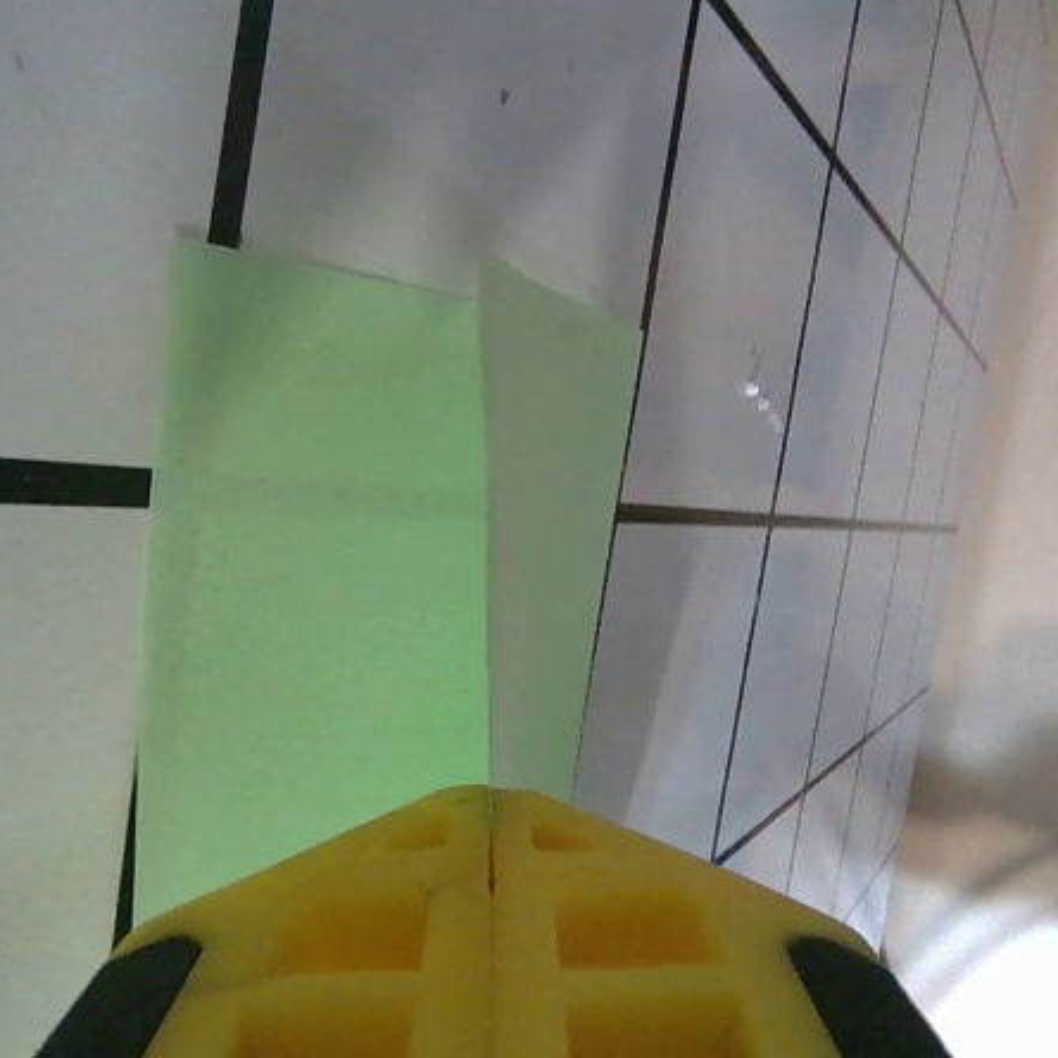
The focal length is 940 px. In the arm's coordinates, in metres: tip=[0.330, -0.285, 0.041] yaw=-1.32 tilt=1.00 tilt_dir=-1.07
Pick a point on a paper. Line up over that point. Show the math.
Paper: at (329, 607)
Going straight down, the gripper lands at: (263, 749)
Gap right in the image ≈ 0.011 m
Gap up in the image ≈ 0.015 m
Image right, in the arm's axes = (cos(yaw), sin(yaw)) = (cos(-1.32), sin(-1.32)) = (0.248, -0.969)
Image up, in the arm's axes = (-sin(yaw), cos(yaw)) = (0.969, 0.248)
Move = gap right · image right + gap up · image up = 0.011 · (0.248, -0.969) + 0.015 · (0.969, 0.248) = (0.017, -0.007) m
Target = tip + move = (0.330, -0.285) + (0.017, -0.007) = (0.347, -0.292) m
Length of the move = √(0.017² + (-0.007)²) = 0.018 m
Already lined up (within 0.02 m)? 0.018 < 0.02, so yes
